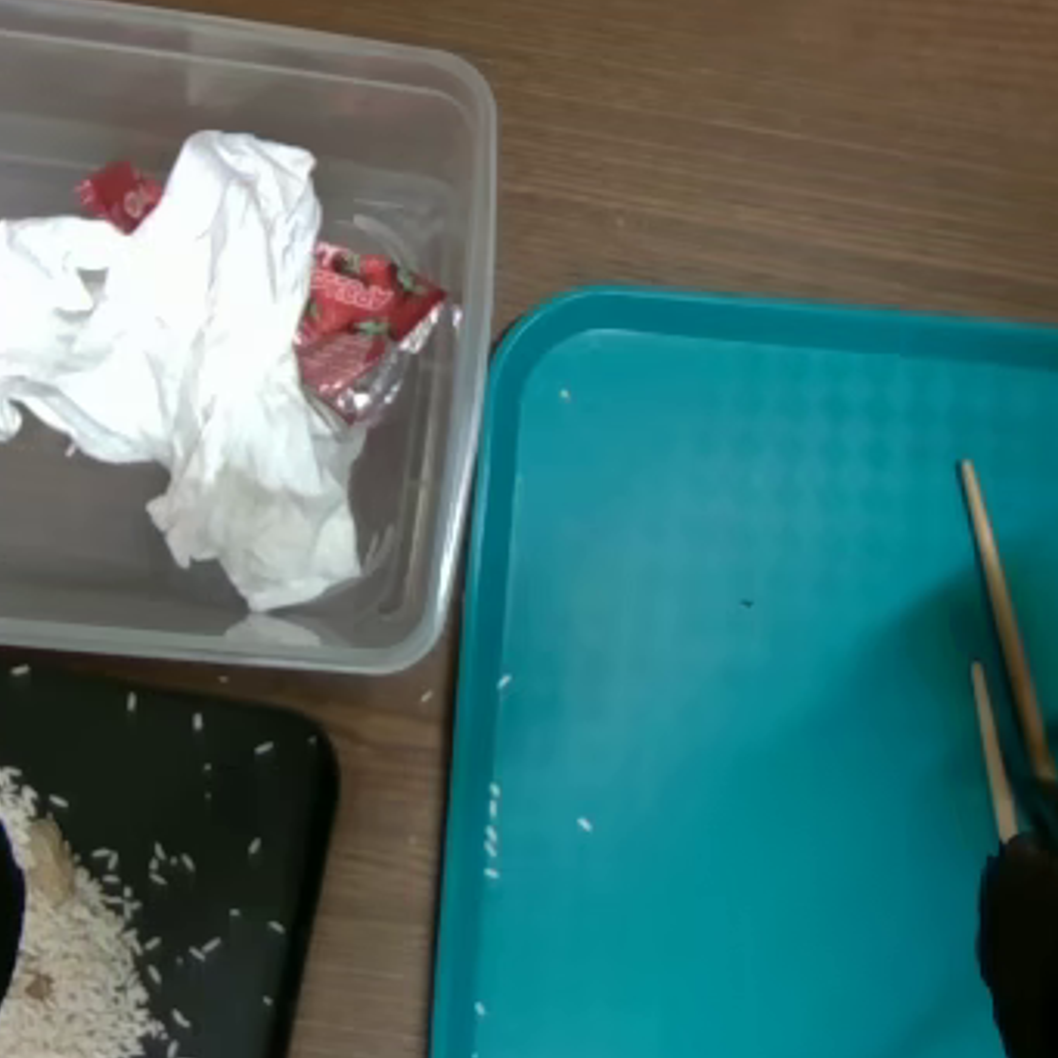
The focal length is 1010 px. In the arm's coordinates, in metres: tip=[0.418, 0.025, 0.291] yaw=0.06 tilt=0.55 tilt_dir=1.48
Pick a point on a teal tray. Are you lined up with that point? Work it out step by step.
Teal tray: pixel (727, 625)
Going straight down, the gripper lands at: (431, 668)
Gap right in the image ≈ 0.116 m
Gap up in the image ≈ 0.017 m
Image right, in the arm's axes = (cos(yaw), sin(yaw)) = (cos(0.06), sin(0.06)) = (0.998, 0.060)
Image up, in the arm's axes = (-sin(yaw), cos(yaw)) = (-0.060, 0.998)
Move = gap right × image right + gap up × image up = 0.116 × (0.998, 0.060) + 0.017 × (-0.060, 0.998) = (0.115, 0.024) m
Goal = tip + move = (0.418, 0.025) + (0.115, 0.024) = (0.533, 0.049) m
Length of the move = √(0.115² + 0.024²) = 0.117 m
Lined up (within 0.02 m)? 0.117 ≥ 0.02, so no
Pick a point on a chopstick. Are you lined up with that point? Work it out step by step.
Chopstick: pixel (969, 473)
Going straight down, the gripper lands at: (431, 668)
Gap right in the image ≈ 0.216 m
Gap up in the image ≈ 0.078 m
Image right, in the arm's axes = (cos(yaw), sin(yaw)) = (cos(0.06), sin(0.06)) = (0.998, 0.060)
Image up, in the arm's axes = (-sin(yaw), cos(yaw)) = (-0.060, 0.998)
Move = gap right × image right + gap up × image up = 0.216 × (0.998, 0.060) + 0.078 × (-0.060, 0.998) = (0.211, 0.091) m
Goal = tip + move = (0.418, 0.025) + (0.211, 0.091) = (0.629, 0.116) m
Length of the move = √(0.211² + 0.091²) = 0.230 m
Lined up (within 0.02 m)? 0.230 ≥ 0.02, so no
